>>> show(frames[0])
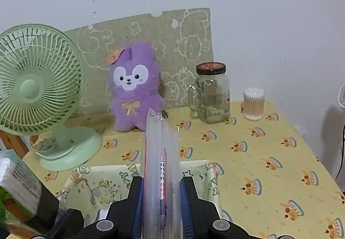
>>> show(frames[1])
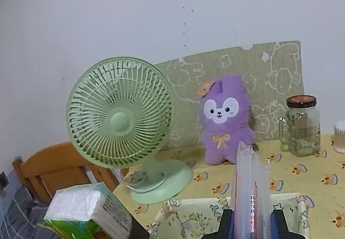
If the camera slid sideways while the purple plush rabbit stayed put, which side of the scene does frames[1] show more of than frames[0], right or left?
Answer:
Left
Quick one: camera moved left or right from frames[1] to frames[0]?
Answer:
Right
